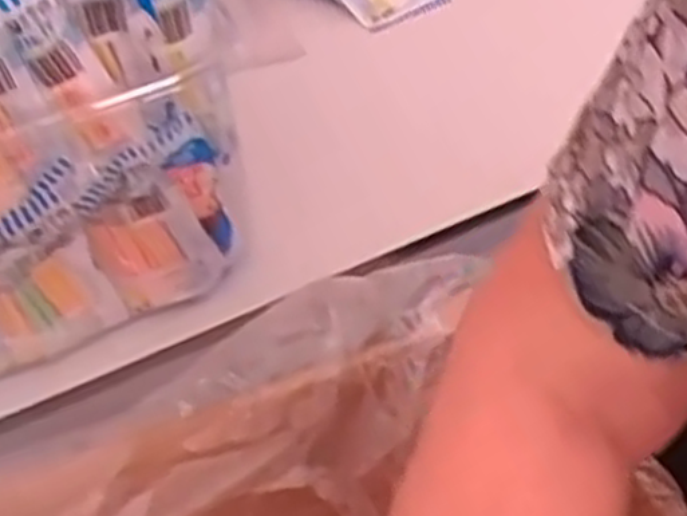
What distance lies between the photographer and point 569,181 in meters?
0.28

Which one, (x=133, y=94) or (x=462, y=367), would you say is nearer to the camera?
(x=462, y=367)

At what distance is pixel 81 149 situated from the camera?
1.381 feet

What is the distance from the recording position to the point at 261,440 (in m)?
0.42

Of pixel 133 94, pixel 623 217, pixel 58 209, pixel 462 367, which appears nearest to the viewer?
pixel 623 217

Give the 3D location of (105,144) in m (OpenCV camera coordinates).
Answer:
(-0.095, -0.046, 0.422)

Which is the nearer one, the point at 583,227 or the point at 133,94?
the point at 583,227

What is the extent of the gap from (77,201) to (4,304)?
61mm

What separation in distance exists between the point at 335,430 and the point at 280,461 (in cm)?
2.6

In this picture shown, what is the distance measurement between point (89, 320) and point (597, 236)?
28.6cm

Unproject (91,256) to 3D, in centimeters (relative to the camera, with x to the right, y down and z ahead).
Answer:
(-11.1, -0.1, 46.5)

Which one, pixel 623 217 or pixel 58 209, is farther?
pixel 58 209

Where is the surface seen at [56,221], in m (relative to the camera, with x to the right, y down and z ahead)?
(-0.119, -0.015, 0.440)

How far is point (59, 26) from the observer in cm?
38.7

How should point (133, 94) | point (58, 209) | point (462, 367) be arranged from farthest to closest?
point (58, 209) → point (133, 94) → point (462, 367)

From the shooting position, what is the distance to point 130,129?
16.69 inches

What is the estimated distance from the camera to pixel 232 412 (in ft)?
1.36

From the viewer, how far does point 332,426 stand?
0.42m

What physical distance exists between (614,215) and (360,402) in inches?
7.16

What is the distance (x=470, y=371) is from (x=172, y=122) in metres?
0.19

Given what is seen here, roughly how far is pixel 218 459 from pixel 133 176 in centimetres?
12.4

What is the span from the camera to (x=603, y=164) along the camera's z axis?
268 mm

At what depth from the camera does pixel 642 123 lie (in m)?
0.25
